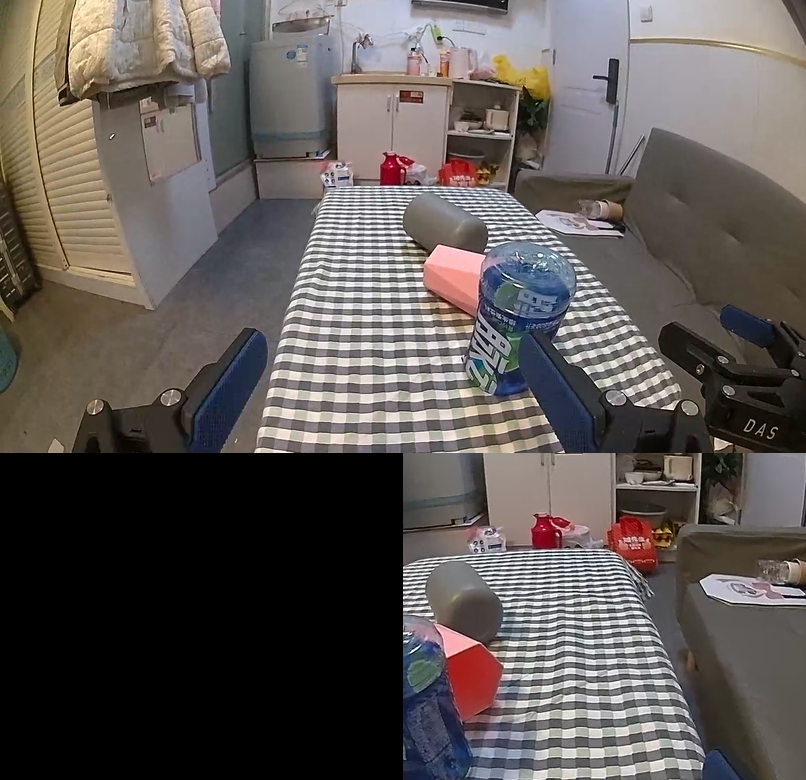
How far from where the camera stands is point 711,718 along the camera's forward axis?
2.491 ft

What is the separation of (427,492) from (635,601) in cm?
176.8

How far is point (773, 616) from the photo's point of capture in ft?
2.885

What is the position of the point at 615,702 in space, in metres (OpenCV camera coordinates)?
(0.010, 0.071, 0.296)

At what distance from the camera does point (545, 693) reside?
305mm

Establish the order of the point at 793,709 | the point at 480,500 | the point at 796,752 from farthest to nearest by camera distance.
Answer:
the point at 480,500
the point at 793,709
the point at 796,752

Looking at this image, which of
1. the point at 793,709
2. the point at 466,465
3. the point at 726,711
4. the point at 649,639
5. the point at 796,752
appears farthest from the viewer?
the point at 466,465

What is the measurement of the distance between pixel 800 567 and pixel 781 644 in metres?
0.406

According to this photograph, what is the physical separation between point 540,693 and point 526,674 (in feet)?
0.107

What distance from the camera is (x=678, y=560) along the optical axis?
3.640ft

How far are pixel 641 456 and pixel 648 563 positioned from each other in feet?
2.302

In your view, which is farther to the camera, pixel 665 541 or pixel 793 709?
pixel 665 541

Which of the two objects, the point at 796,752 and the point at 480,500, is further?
the point at 480,500

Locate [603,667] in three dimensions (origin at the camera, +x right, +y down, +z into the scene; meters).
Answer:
(0.000, 0.048, 0.341)

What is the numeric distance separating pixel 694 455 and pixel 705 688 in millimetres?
1590

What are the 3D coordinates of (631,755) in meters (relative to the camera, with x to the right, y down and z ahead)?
(0.021, 0.098, 0.244)

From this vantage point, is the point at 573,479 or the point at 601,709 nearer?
the point at 601,709

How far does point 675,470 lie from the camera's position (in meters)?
1.975

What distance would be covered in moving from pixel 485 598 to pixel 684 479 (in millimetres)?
1919

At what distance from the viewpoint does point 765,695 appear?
61.1 centimetres

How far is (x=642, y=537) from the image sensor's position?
1.838m

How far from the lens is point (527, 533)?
197.5cm

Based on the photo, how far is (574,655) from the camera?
0.350m
